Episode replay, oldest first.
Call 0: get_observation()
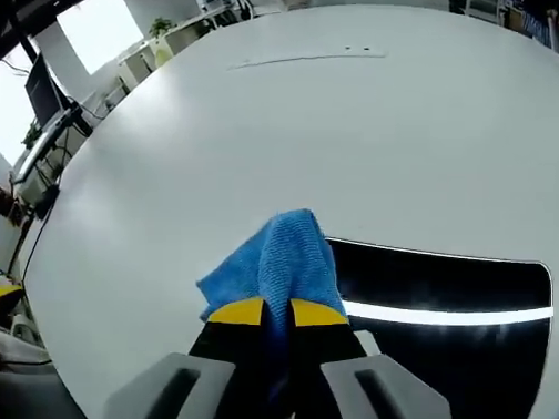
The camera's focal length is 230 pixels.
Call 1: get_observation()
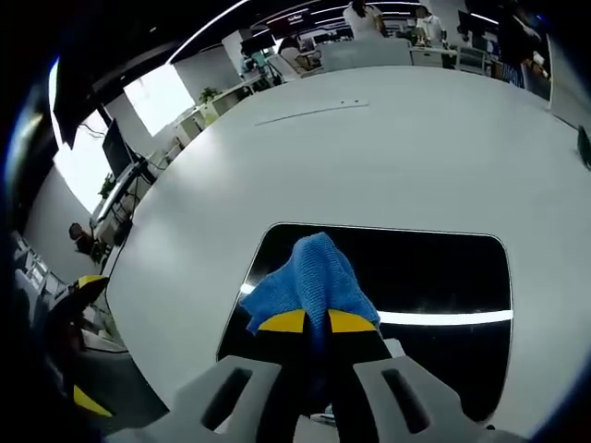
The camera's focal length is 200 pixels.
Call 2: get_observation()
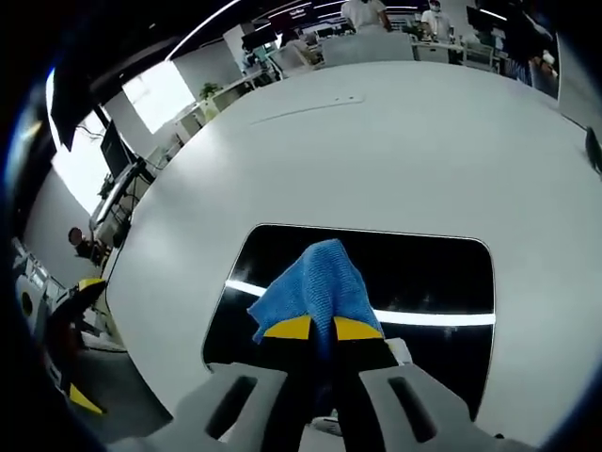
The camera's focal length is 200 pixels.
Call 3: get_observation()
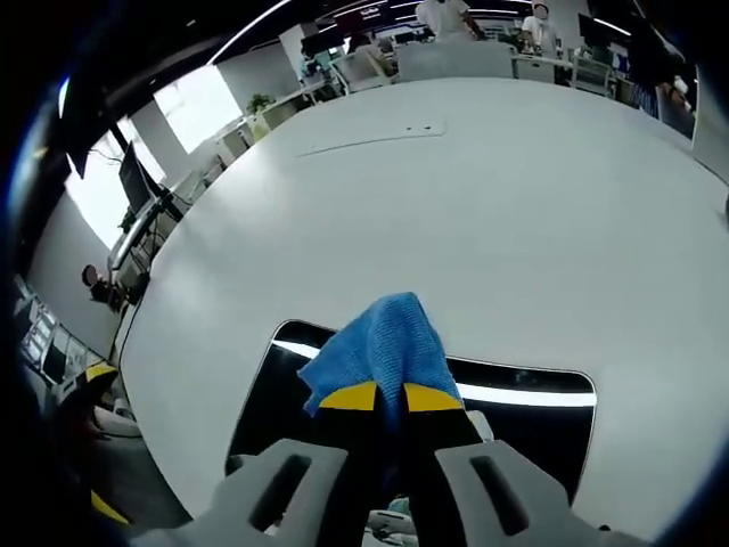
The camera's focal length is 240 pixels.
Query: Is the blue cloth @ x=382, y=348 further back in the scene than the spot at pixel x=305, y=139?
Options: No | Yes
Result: No
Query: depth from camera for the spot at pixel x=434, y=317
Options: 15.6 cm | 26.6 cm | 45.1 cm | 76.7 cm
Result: 15.6 cm
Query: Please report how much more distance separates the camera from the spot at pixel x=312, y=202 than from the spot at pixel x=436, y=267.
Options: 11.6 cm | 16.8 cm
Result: 11.6 cm
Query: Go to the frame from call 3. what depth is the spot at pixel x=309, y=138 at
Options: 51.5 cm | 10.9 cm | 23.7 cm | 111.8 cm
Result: 51.5 cm
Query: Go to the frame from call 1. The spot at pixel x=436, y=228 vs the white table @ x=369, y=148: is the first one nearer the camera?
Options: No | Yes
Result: Yes
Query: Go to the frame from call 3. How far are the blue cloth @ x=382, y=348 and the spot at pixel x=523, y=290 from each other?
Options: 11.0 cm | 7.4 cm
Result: 11.0 cm
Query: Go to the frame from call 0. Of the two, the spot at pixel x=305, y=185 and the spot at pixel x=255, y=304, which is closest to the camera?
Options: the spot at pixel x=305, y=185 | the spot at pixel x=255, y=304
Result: the spot at pixel x=255, y=304
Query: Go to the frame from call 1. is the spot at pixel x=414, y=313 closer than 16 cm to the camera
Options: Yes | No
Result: Yes
